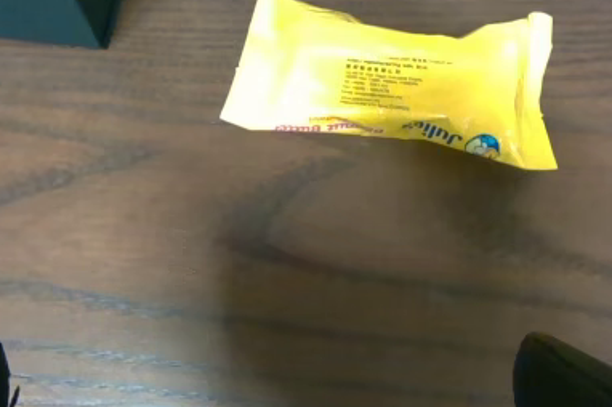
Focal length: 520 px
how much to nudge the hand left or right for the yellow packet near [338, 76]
right by 3 centimetres
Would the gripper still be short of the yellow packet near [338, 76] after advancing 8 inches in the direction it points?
no
